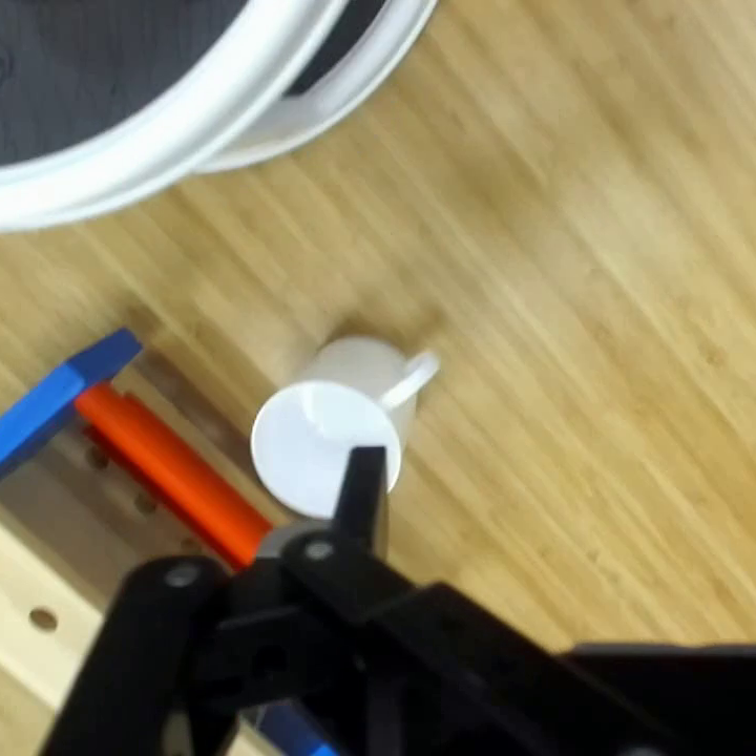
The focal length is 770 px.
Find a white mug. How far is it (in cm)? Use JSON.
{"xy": [343, 407], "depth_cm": 36.1}
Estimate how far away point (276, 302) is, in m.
0.438
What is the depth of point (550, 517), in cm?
47.2
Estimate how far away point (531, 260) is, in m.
0.415
